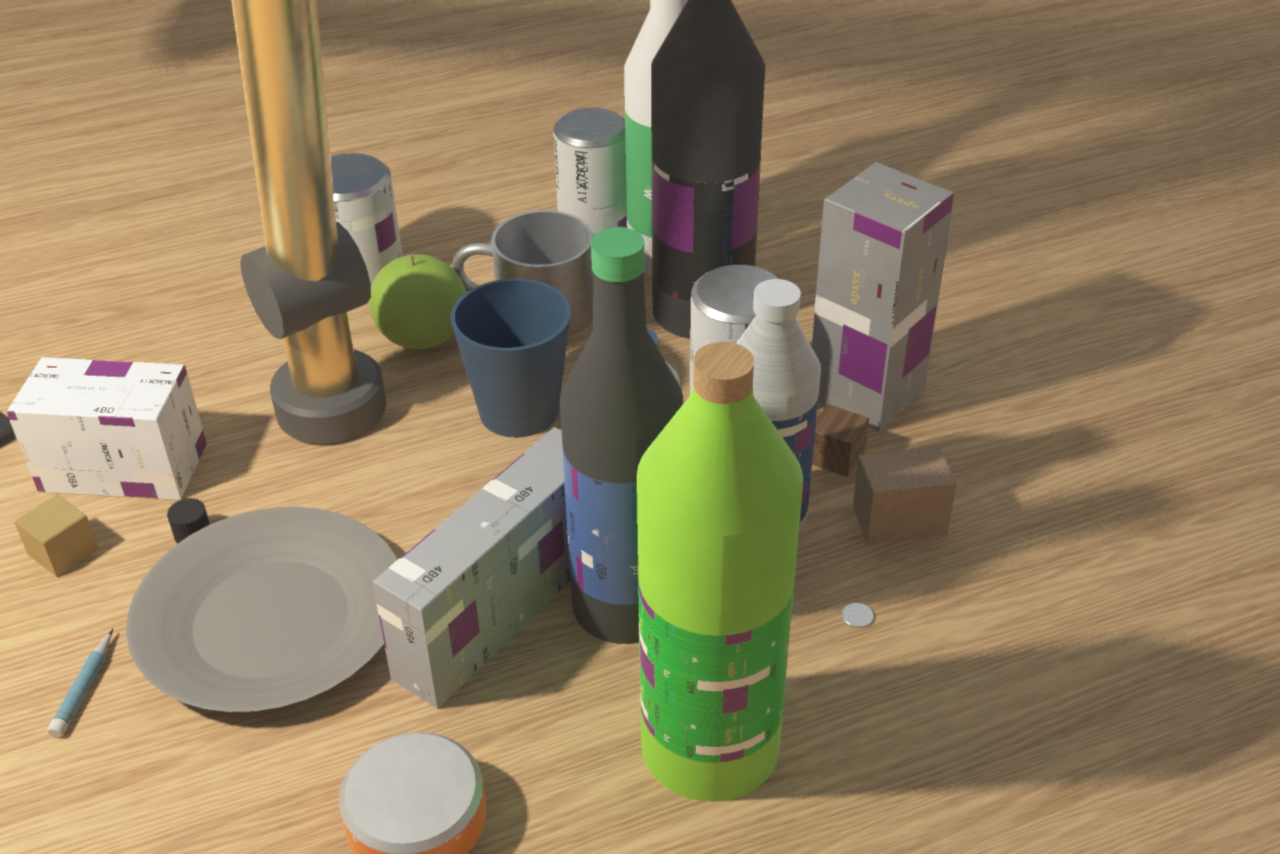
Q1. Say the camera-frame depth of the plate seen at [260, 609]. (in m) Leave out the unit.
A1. 1.011

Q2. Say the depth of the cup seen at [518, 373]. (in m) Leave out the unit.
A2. 1.093

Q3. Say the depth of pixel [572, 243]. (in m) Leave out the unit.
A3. 1.265

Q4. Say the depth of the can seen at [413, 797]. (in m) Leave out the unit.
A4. 0.857

